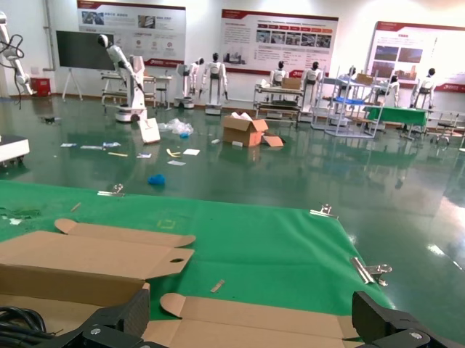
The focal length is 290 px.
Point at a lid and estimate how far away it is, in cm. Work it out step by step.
Location: (70, 228)
Edge pixels: (55, 225), (191, 242)
Apparent size = √((191 - 55)² + (242 - 225)²) = 137 px
True size ≈ 29.8 cm
Depth = focal length × true size / apparent size = 290 × 29.8 / 137 = 63.1 cm
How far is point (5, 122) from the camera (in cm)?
440.4
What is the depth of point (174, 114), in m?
6.03
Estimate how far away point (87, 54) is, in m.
6.19
